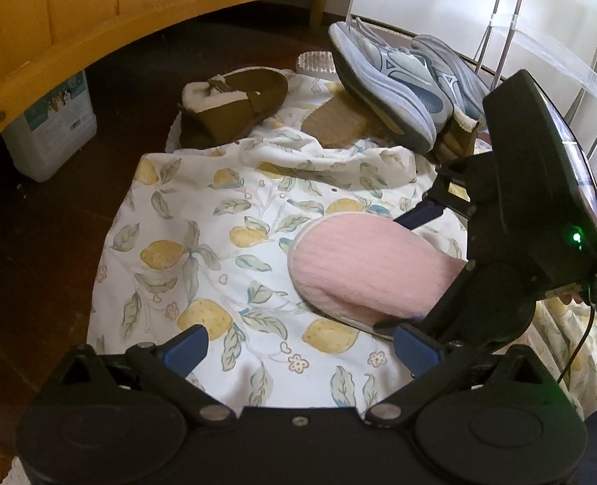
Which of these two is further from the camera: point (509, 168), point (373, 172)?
point (373, 172)
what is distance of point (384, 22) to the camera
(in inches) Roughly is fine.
23 inches
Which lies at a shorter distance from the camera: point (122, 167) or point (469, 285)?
point (469, 285)
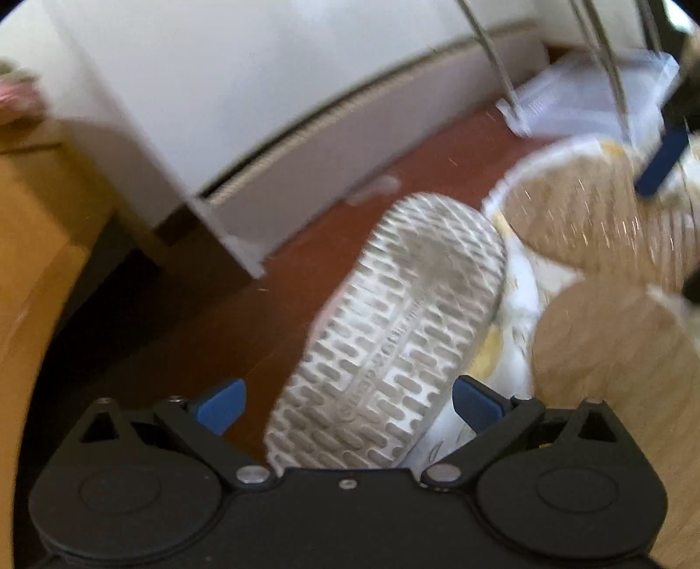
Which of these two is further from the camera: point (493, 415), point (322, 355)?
point (322, 355)
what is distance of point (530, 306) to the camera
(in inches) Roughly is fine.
7 inches
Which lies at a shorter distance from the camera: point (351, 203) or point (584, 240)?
point (584, 240)
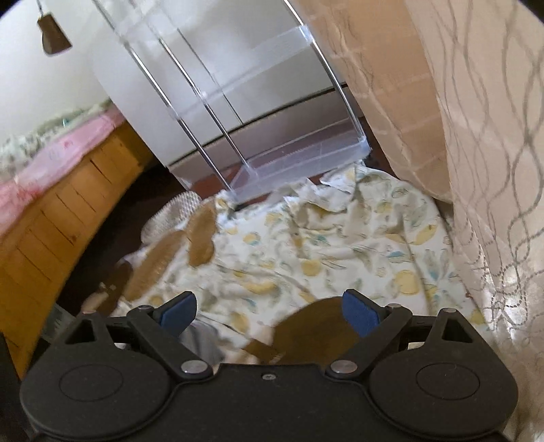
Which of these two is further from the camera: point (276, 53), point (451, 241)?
point (276, 53)
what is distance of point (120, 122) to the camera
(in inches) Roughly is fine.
31 inches
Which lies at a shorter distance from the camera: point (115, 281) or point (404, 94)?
point (404, 94)
